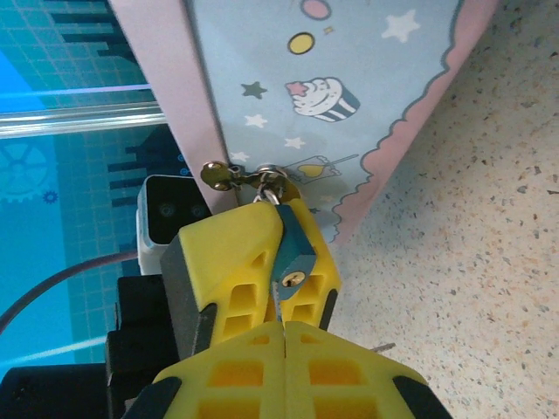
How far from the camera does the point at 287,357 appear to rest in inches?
2.79

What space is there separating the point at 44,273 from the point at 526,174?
0.849 m

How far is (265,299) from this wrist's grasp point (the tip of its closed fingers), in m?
0.026

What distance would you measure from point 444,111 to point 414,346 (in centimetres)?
15.3

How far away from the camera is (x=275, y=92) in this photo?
0.091 m

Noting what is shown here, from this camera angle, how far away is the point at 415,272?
8.43 inches

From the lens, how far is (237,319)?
0.377ft

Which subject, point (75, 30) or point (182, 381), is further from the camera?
point (75, 30)

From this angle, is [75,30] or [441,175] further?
[75,30]

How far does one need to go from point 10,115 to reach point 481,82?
923 millimetres

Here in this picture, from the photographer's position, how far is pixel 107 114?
0.799 m

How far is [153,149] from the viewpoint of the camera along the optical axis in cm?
82.8

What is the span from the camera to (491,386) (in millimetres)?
168

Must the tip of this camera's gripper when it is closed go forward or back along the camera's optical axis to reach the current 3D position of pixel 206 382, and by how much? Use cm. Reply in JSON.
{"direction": "back", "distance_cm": 2.9}

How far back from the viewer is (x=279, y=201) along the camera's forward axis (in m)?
0.129

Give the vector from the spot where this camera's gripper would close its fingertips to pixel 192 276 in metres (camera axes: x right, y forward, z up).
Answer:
(-0.029, 0.015, 0.015)

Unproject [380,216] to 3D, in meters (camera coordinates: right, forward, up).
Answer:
(0.071, 0.243, -0.003)

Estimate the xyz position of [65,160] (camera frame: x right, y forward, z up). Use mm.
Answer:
(-497, 781, 122)

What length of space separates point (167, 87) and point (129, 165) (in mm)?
797

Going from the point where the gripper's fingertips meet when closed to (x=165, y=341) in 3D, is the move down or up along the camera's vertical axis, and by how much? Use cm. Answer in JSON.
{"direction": "down", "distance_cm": 2.3}

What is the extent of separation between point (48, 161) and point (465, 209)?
0.876 meters

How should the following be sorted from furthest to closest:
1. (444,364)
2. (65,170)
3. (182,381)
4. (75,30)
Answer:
(65,170) → (75,30) → (444,364) → (182,381)

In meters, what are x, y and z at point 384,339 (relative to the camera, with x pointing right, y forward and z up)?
(0.081, 0.265, -0.098)

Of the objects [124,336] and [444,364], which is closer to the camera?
[124,336]

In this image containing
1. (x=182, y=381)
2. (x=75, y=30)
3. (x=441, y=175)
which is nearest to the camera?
(x=182, y=381)

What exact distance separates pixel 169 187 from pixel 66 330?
68.1 cm

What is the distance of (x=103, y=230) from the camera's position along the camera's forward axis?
76.3cm
